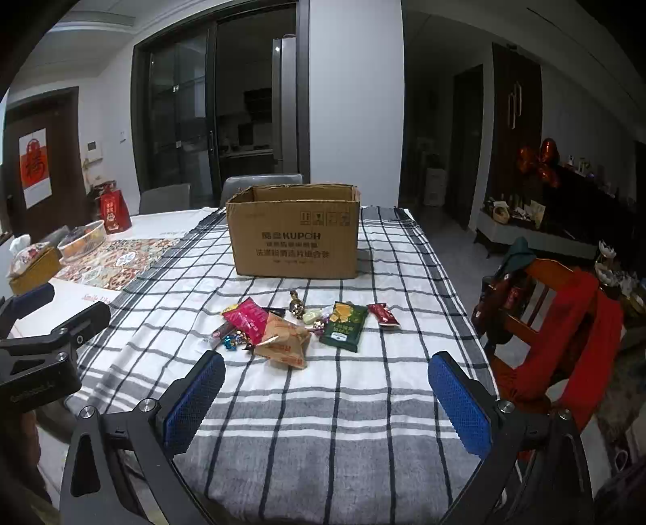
Operator: Which would the camera see as farther away: the red packet @ 384,316 or the orange-brown packet @ 284,339?
Robot: red packet
Operator: Looking at this photo, is the pink packet @ 246,320 or the open cardboard box @ 293,231 farther from where the picture was taken?
Robot: open cardboard box
Operator: What's the z-distance of the green packet @ 342,326 from the camera in cm? Digits only.
Robot: 34.2
